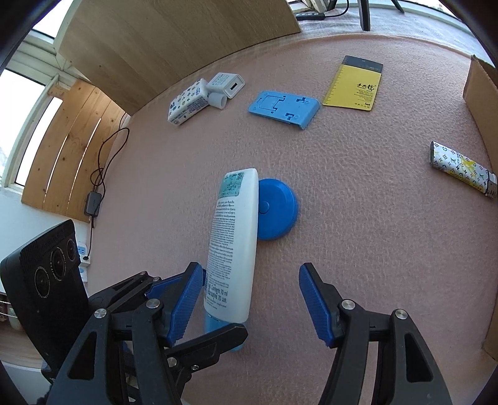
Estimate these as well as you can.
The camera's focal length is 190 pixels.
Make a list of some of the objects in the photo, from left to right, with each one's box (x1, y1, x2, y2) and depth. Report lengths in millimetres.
- white patterned box: [168, 79, 209, 126], 231 mm
- white plastic bottle: [204, 168, 259, 332], 127 mm
- white power adapter: [206, 72, 245, 99], 209 mm
- blue plastic case: [248, 91, 320, 130], 161 mm
- blue round disc: [257, 179, 298, 240], 145 mm
- yellow notepad: [322, 56, 383, 111], 142 mm

